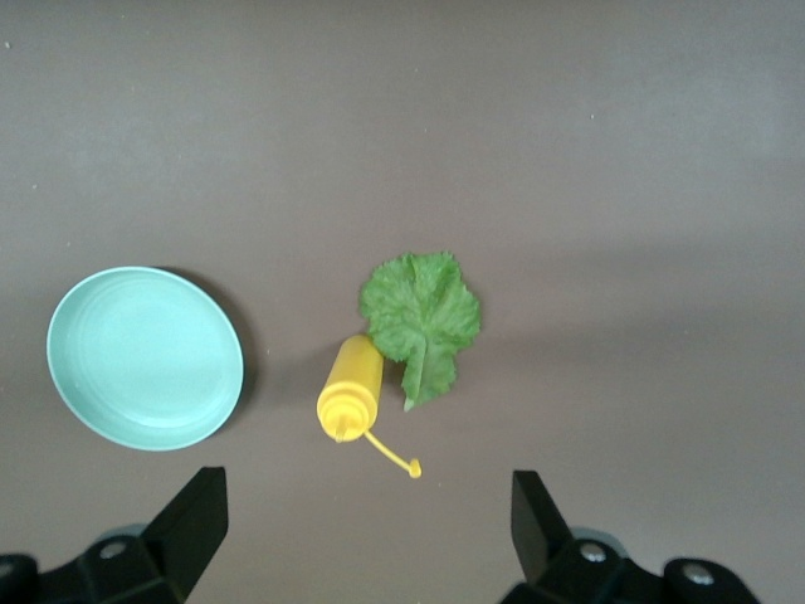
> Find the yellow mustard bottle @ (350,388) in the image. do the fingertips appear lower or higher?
lower
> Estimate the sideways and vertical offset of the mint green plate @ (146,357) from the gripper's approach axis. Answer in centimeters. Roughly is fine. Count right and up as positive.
-26, -4
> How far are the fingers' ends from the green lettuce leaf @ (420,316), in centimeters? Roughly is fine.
33
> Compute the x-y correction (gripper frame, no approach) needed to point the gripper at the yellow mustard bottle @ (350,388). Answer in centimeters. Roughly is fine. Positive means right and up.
-3, -3
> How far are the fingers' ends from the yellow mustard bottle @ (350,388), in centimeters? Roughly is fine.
22
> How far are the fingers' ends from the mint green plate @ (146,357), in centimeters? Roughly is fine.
44
